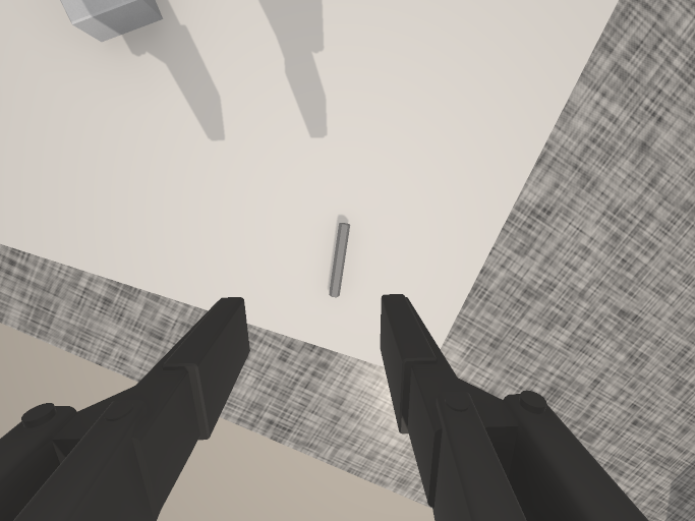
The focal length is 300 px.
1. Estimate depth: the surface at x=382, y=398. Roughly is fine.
In camera coordinates, the surface at x=382, y=398 has a depth of 25 centimeters.
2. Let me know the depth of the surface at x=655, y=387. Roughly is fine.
From the lens, the surface at x=655, y=387 is about 26 centimeters away.
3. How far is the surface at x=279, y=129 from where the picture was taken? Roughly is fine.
In camera coordinates, the surface at x=279, y=129 has a depth of 19 centimeters.
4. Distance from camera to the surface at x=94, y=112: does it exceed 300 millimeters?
no
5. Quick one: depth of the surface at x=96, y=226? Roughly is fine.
Along the camera's viewing axis, the surface at x=96, y=226 is 20 centimeters out.
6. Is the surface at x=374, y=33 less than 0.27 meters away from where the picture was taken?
yes
